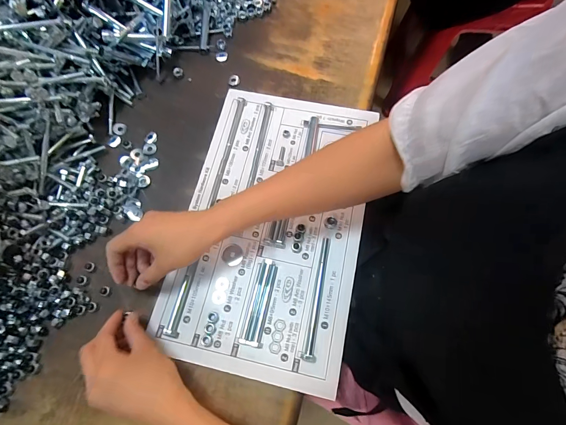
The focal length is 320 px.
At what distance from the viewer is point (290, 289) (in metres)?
0.414

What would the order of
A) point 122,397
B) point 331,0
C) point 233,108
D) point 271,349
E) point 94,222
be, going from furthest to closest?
point 331,0
point 233,108
point 94,222
point 271,349
point 122,397

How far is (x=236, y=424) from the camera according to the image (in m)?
0.367

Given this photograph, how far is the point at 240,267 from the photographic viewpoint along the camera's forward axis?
42.5 cm

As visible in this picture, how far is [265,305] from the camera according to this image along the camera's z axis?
40.9cm

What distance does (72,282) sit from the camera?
42.7 centimetres

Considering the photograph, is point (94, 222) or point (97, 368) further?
point (94, 222)

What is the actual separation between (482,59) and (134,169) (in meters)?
0.443

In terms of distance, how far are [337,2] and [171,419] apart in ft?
2.204

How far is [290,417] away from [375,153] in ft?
1.028

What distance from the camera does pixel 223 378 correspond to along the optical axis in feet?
1.263

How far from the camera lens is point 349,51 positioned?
1.782ft

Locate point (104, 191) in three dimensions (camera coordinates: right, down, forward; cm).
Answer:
(-25.3, -3.0, 45.5)

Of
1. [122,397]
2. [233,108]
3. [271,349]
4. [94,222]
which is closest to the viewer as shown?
[122,397]

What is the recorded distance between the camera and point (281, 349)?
15.29 inches

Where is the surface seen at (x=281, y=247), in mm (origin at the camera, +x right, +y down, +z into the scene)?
(-2, 47, 433)

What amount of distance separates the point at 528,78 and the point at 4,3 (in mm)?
644

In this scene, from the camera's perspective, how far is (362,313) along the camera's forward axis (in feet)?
1.502

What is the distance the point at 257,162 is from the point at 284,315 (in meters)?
0.220

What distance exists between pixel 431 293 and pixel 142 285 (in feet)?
1.087

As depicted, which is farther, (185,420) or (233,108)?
(233,108)

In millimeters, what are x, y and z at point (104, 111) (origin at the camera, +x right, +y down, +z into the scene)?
(-282, -158, 507)
